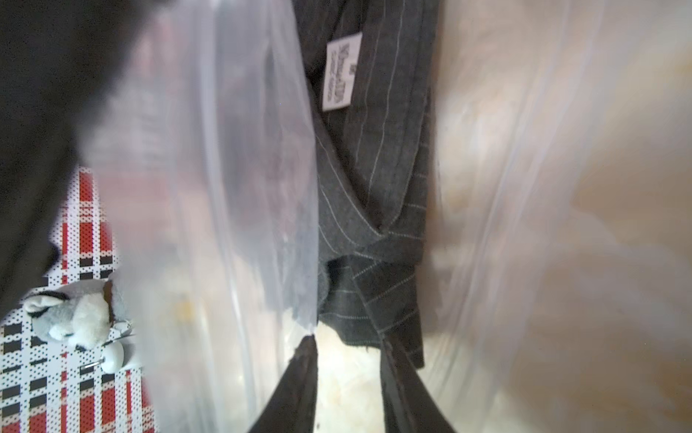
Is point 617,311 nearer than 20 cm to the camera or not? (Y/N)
Y.
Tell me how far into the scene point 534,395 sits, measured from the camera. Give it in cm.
8.8 cm.
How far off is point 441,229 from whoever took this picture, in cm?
11.0 cm.
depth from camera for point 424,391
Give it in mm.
64 mm.
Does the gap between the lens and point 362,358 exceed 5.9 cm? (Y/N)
Y.
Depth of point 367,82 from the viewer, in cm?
10.8 cm.
